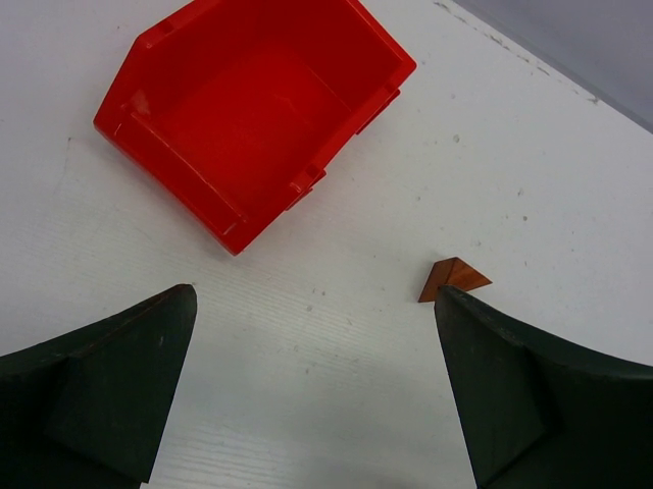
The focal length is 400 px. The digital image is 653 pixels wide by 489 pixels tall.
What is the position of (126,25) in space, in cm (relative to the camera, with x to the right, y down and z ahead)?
(-15.0, -16.1, 28.5)

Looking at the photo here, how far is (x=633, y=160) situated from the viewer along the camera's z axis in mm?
498

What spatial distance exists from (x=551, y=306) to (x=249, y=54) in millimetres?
365

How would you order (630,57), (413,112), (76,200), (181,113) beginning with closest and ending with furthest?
(76,200)
(181,113)
(413,112)
(630,57)

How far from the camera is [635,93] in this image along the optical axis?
19.75 inches

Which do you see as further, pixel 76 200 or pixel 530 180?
pixel 530 180

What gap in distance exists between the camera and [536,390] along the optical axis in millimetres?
78

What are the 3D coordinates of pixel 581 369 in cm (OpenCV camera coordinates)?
(4.3, 2.1, 6.9)

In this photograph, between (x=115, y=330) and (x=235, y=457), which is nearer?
(x=115, y=330)

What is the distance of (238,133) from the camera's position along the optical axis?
0.300 metres

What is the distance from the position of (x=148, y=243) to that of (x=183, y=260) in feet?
0.080

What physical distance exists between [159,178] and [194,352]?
0.114 meters

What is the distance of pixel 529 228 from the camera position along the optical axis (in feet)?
1.324

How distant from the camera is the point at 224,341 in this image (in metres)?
0.269

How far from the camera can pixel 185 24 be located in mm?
221

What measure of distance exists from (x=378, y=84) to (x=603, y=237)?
1.083 ft

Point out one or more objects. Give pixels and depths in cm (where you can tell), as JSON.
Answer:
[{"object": "reddish-brown wedge", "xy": [454, 278]}, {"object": "red plastic bin", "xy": [256, 102], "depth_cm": 31.0}]

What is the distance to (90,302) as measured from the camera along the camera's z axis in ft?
0.799
